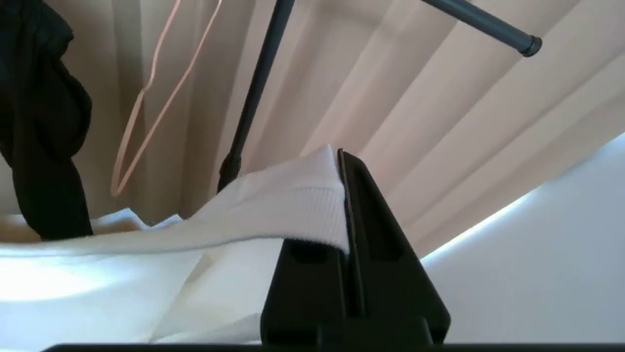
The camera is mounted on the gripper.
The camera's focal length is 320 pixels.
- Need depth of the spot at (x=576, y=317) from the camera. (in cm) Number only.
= 85.7
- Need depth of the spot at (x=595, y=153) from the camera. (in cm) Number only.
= 88.8
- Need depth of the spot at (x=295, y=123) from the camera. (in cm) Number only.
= 87.6
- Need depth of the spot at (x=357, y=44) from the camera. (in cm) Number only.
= 68.6
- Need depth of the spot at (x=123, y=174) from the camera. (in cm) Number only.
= 105.6
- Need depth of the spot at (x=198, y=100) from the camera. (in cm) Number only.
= 81.1
